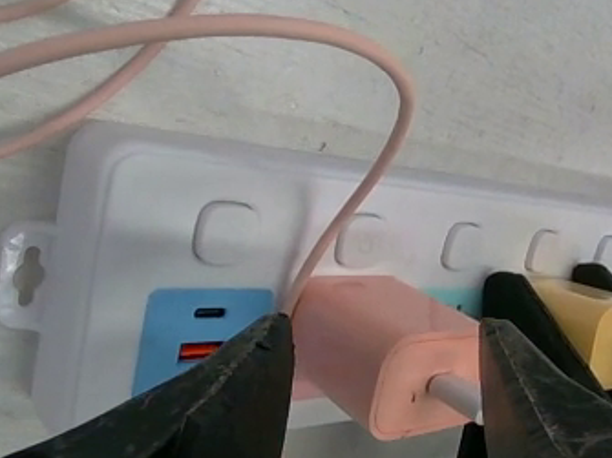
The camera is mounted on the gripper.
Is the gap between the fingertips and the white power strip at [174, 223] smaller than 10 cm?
yep
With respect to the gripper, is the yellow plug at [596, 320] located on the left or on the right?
right
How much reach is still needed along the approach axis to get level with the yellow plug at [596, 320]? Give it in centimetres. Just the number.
4.3
